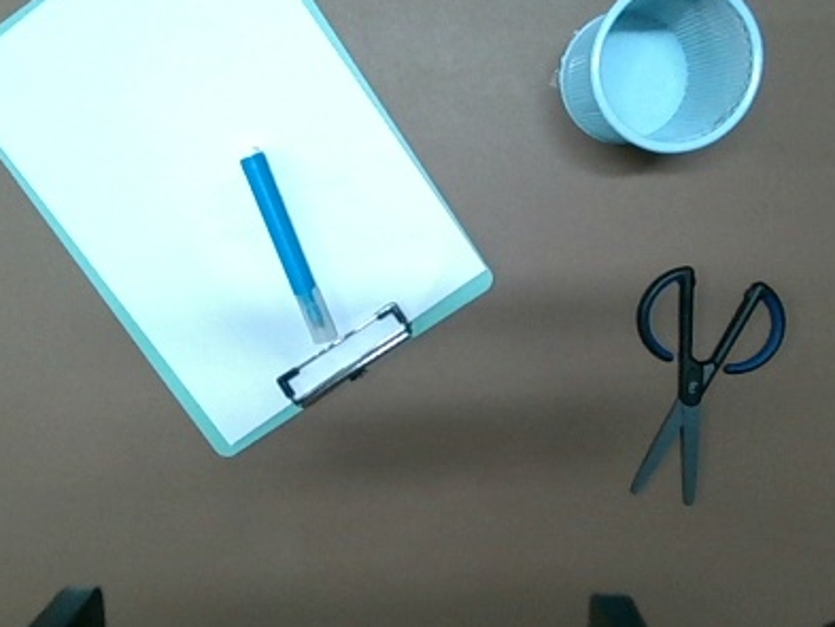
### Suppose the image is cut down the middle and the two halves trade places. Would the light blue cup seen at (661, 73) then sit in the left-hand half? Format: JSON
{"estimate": "yes"}

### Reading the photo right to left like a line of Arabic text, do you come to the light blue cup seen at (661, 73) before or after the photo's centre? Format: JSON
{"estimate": "before"}

